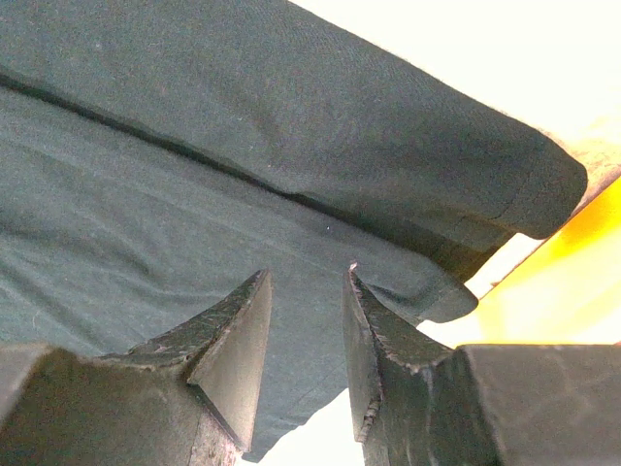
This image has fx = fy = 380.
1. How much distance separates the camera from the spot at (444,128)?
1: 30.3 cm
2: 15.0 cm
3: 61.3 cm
2
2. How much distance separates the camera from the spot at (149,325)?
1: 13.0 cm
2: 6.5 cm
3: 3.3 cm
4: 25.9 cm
4
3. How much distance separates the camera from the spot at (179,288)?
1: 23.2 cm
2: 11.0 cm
1
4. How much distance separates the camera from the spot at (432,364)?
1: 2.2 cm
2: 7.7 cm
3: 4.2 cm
3
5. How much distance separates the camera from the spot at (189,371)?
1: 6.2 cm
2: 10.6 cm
1
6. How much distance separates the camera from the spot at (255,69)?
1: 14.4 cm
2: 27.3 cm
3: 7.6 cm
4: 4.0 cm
1
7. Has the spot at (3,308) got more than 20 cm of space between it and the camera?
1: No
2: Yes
2
